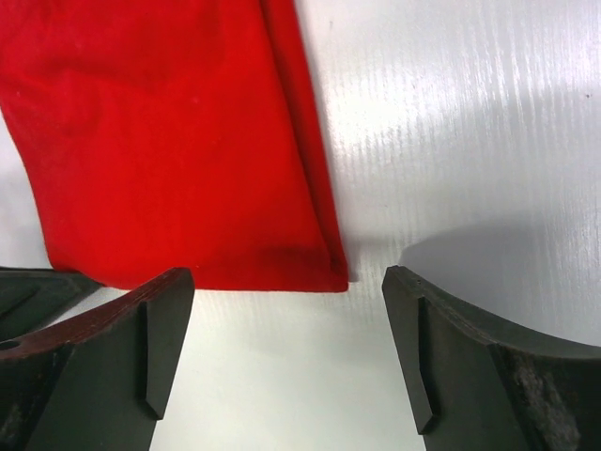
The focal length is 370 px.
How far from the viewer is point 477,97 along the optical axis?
126mm

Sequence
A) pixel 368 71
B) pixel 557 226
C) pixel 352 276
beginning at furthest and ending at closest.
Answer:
pixel 352 276
pixel 368 71
pixel 557 226

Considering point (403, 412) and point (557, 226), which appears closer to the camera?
point (557, 226)

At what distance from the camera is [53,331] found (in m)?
0.085

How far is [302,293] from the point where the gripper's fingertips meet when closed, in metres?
0.039

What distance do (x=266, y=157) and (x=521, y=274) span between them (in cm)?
11.3

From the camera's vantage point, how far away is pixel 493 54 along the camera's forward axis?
121 mm

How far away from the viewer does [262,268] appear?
0.188m

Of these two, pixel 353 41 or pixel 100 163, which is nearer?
pixel 353 41

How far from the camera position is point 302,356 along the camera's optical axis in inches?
7.68

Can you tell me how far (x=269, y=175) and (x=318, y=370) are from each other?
104 millimetres

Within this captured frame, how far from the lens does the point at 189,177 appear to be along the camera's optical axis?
7.71 inches

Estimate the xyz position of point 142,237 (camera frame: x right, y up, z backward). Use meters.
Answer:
(-0.099, -0.006, -0.227)

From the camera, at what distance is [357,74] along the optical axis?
0.479 feet

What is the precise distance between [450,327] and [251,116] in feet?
0.406

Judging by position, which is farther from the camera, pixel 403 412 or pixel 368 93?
pixel 403 412

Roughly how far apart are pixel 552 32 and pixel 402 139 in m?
0.055

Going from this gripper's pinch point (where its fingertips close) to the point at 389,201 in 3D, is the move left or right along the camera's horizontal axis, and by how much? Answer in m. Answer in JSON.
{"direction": "right", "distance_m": 0.041}

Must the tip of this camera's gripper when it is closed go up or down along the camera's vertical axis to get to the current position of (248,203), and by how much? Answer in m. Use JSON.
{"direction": "up", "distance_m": 0.031}

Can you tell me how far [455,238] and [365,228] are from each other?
0.121 feet

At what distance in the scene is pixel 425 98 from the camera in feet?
0.442

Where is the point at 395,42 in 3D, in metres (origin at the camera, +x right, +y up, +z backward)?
(0.034, 0.068, -0.136)

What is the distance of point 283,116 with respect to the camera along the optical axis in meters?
0.158

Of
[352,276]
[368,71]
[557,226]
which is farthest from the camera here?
[352,276]

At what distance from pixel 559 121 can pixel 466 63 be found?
35 mm

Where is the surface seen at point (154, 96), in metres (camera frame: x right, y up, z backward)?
(-0.079, 0.070, -0.195)

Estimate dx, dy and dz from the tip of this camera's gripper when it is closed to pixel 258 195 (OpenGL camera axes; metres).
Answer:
(-0.015, 0.034, -0.024)
